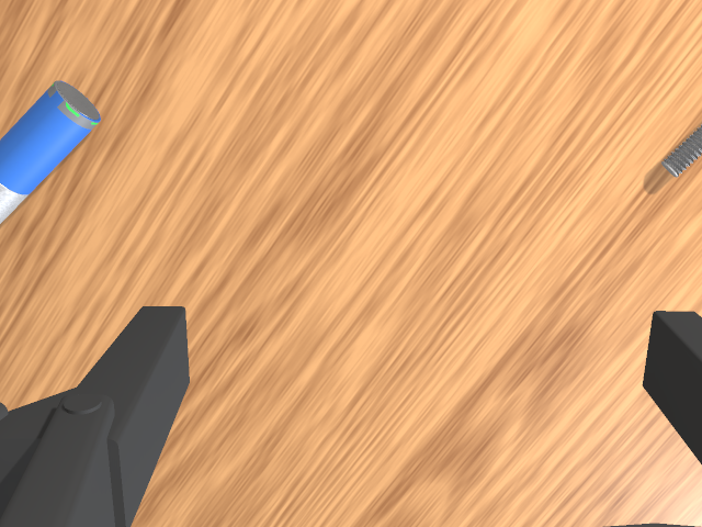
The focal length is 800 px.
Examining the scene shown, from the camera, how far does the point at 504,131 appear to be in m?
0.277

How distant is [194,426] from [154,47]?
143mm

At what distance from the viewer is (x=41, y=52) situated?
0.267 m

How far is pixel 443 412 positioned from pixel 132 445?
0.711ft

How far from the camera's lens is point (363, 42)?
0.267m

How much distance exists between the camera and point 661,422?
31.4cm

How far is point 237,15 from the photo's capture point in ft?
0.865

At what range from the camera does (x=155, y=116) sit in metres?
0.274

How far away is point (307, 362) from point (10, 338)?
4.36 inches

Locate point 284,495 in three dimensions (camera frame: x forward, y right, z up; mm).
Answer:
(323, -27, -94)

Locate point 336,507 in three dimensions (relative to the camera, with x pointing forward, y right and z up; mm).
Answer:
(325, -6, -99)

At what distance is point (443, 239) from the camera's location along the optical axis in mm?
289

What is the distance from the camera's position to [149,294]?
294 millimetres

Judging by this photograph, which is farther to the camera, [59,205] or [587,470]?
[587,470]

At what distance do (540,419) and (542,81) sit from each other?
0.428 feet

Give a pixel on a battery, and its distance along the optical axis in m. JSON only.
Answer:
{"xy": [14, 166], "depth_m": 0.260}
